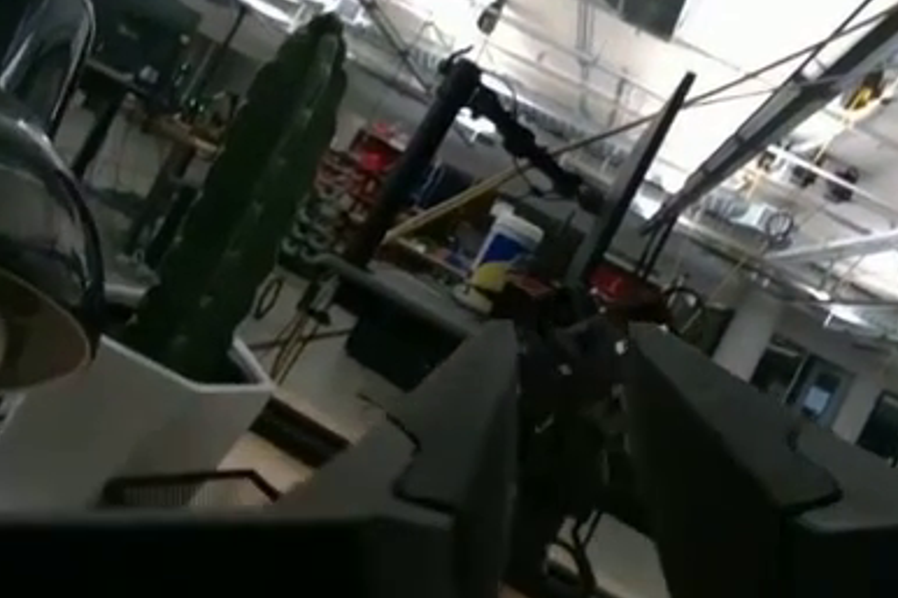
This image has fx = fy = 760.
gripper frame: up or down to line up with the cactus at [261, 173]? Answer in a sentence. Move the gripper down.
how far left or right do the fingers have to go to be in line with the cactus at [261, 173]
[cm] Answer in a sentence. It comes to 15.7 cm left.
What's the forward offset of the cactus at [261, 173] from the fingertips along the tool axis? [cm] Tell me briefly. Estimated 33.9 cm.
